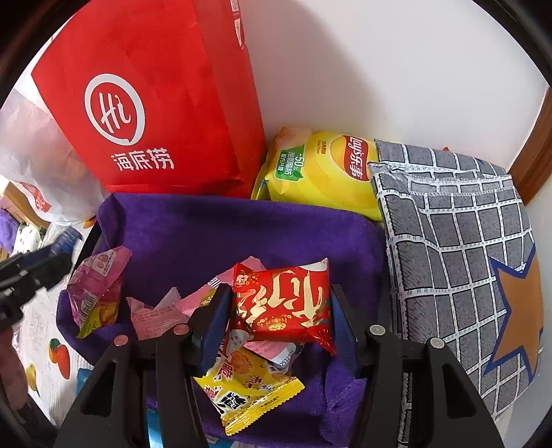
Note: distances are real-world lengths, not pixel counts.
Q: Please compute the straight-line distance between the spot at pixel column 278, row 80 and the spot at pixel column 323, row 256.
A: About 0.203 metres, straight-line.
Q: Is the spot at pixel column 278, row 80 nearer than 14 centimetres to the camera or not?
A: No
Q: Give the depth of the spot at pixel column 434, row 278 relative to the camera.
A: 0.141 metres from the camera.
